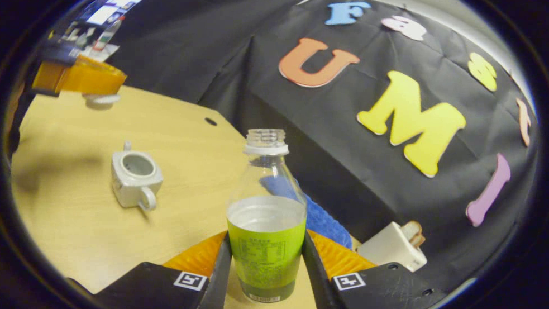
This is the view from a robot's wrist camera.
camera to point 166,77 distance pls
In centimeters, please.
About 65.6 cm
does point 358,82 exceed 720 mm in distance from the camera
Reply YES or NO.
NO
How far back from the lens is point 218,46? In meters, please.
About 0.674 m
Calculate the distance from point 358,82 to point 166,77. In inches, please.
About 32.3 in
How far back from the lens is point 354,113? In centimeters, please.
About 52.5 cm
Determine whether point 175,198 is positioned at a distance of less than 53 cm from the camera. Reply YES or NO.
YES
